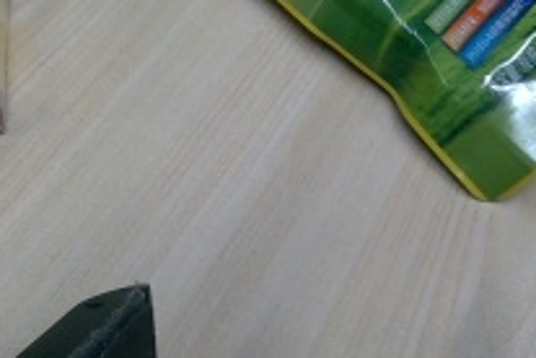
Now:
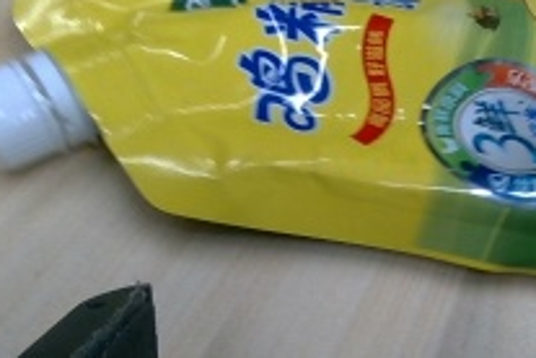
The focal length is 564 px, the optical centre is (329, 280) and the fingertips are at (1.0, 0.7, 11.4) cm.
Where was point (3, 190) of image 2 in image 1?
[19, 186]
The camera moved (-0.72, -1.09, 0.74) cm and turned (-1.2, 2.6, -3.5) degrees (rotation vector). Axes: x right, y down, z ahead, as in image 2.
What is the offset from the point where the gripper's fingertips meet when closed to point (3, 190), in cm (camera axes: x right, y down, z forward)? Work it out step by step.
In image 1: (19, 186)
Lens distortion: small
Without the rotation = (19, 186) rotated by (1.2, -2.6, 3.5) degrees = (-10, 151)
Shift in y = 151 - 190 = -39 px
Pixels from centre = 151 - 280 = -129 px
Depth = (focal length * move down - pixels from centre * move ahead) / shift = (564 * (-1.09) - (-129) * 0.74) / (-39) = (-614.76 - (-95.46)) / (-39) = -519.3 / (-39) = 13.3 cm
Right of the camera = (x - centre x) * depth / focal length = (3 - 329) * 13.3 / 564 = -7.7 cm
Down from the camera = (y - centre y) * depth / focal length = (190 - 280) * 13.3 / 564 = -2.1 cm
Offset = (right, down, depth) - fingertips = (-7.7, -2.1, 13.3) - (1.0, 0.7, 11.4) = (-8.7, -2.8, 1.9) cm
Is that point where the fingertips would close? no
